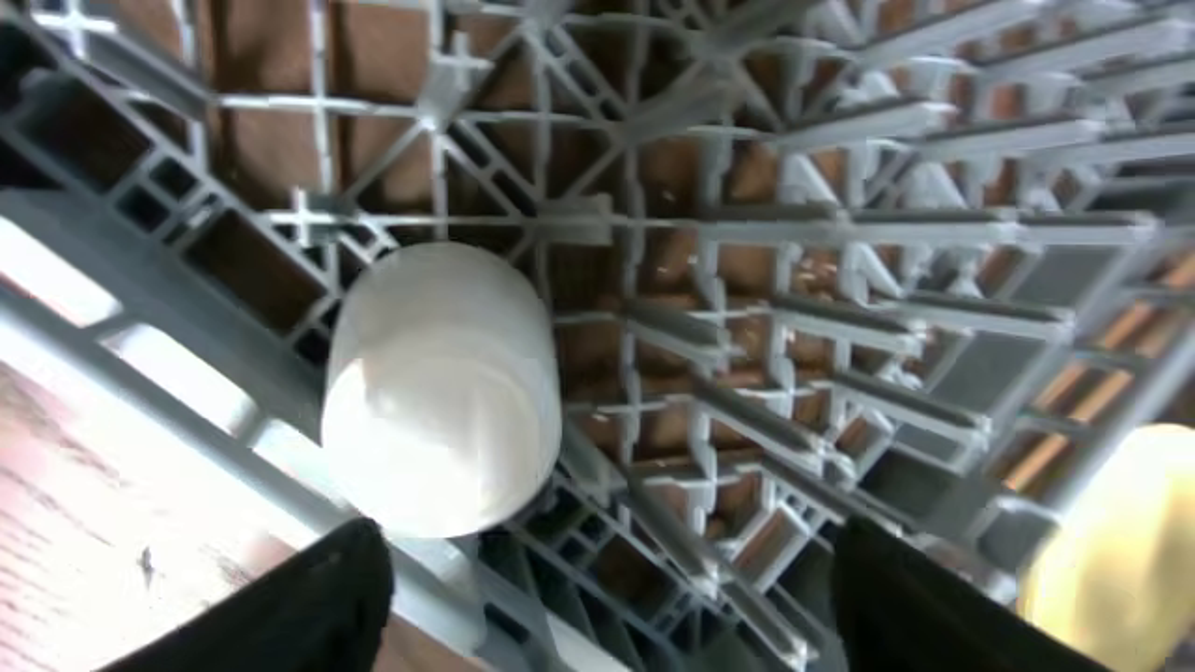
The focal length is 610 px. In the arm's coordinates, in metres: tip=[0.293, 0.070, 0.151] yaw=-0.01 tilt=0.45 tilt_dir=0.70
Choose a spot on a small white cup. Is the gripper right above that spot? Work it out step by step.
Small white cup: at (443, 387)
Going straight down, the gripper lands at: (513, 432)
Error right in the picture ≈ -0.017 m
Error up in the picture ≈ 0.013 m
Picture right, in the arm's axes = (cos(yaw), sin(yaw)) = (cos(-0.01), sin(-0.01)) = (1.000, -0.010)
Picture up, in the arm's axes = (-sin(yaw), cos(yaw)) = (0.010, 1.000)
Move = error right · picture right + error up · picture up = -0.017 · (1.000, -0.010) + 0.013 · (0.010, 1.000) = (-0.017, 0.013) m
Goal = tip + move = (0.293, 0.070) + (-0.017, 0.013) = (0.276, 0.083) m
Distance to move = √((-0.017)² + 0.013²) = 0.021 m
Lined up (within 0.02 m)? 0.021 ≥ 0.02, so no
